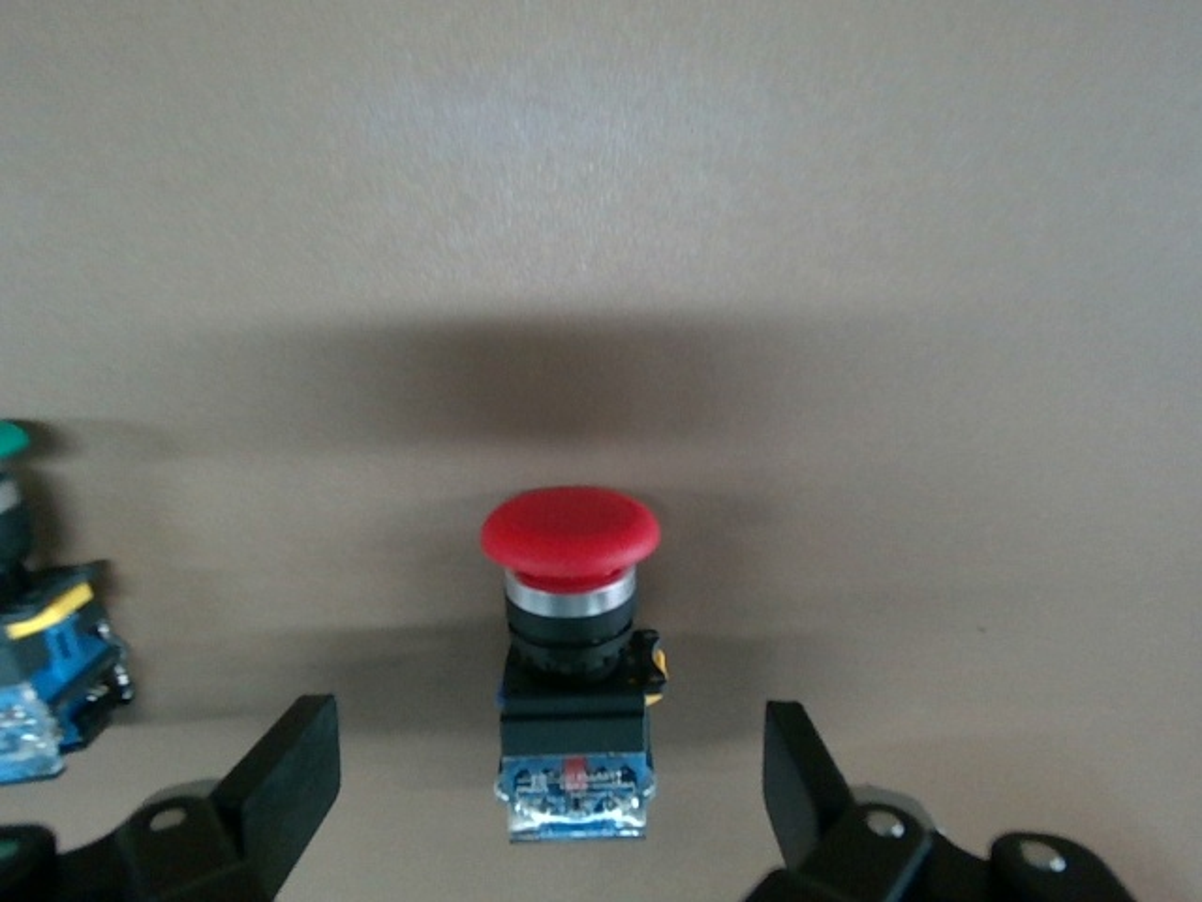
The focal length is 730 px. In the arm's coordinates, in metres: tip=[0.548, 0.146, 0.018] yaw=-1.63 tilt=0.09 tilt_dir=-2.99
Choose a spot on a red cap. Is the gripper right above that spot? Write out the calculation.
Red cap: at (570, 540)
Going straight down, the gripper lands at: (557, 718)
Gap right in the image ≈ 0.004 m
Gap up in the image ≈ 0.043 m
Image right, in the arm's axes = (cos(yaw), sin(yaw)) = (cos(-1.63), sin(-1.63)) = (-0.059, -0.998)
Image up, in the arm's axes = (-sin(yaw), cos(yaw)) = (0.998, -0.059)
Move = gap right · image right + gap up · image up = 0.004 · (-0.059, -0.998) + 0.043 · (0.998, -0.059) = (0.043, -0.007) m
Goal = tip + move = (0.548, 0.146) + (0.043, -0.007) = (0.591, 0.139) m
Length of the move = √(0.043² + (-0.007)²) = 0.044 m
Lined up (within 0.02 m)? 0.044 ≥ 0.02, so no
